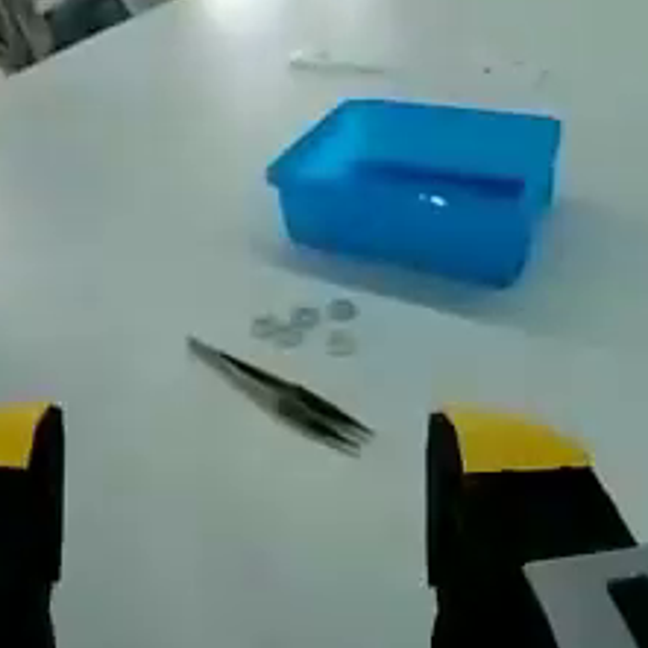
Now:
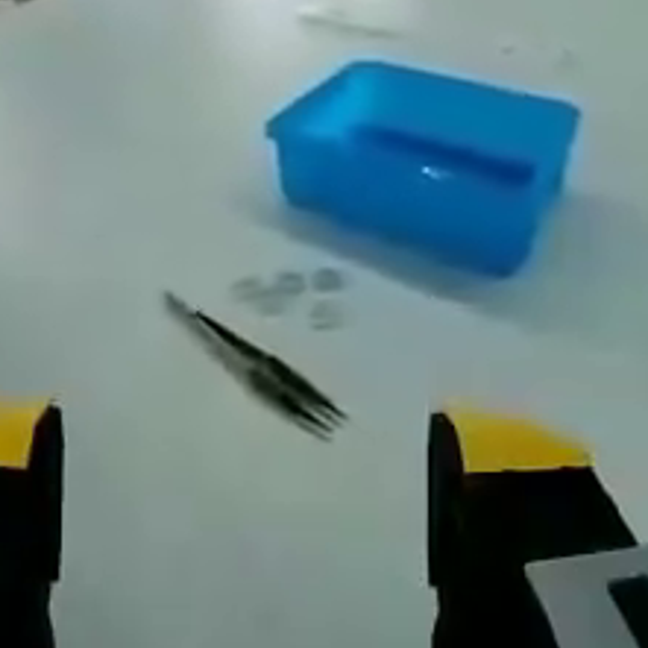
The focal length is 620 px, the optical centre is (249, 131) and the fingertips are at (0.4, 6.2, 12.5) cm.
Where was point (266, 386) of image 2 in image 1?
[294, 413]
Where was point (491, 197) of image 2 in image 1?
[485, 215]
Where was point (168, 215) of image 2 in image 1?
[179, 265]
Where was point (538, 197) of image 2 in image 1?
[530, 210]
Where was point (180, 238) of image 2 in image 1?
[193, 286]
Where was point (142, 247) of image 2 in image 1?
[157, 297]
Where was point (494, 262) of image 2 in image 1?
[493, 275]
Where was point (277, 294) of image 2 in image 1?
[294, 328]
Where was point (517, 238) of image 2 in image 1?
[514, 251]
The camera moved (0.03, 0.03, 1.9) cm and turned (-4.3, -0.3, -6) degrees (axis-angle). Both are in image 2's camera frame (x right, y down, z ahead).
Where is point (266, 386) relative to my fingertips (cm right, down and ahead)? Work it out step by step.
In image 1: (294, 413)
Lens distortion: too large to triangulate
Depth by eye: about 26.4 cm
Right of the camera: about 0.8 cm
Down from the camera: about 11.6 cm
From the fingertips = (right, down, depth) - fingertips = (0.8, 11.6, 26.4) - (0.4, 6.2, 12.5) = (0.4, 5.4, 13.9) cm
If I closed now, would that point be between the fingertips? no
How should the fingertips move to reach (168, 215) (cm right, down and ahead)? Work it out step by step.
In image 1: (179, 265)
Lens distortion: small
Without the rotation = (179, 265) rotated by (4.3, 0.3, 6) degrees = (172, 209)
Parallax in y = 209 - 215 = -6 px, too small to triangulate
Depth by eye: about 38.7 cm
Right of the camera = (x - centre x) * depth / focal length = (168 - 249) * 38.7 / 620 = -5.1 cm
Down from the camera = (y - centre y) * depth / focal length = (215 - 131) * 38.7 / 620 = 5.2 cm
From the fingertips = (right, down, depth) - fingertips = (-5.1, 5.2, 38.7) - (0.4, 6.2, 12.5) = (-5.5, -1.0, 26.2) cm
If I closed now, would that point be between the fingertips? no
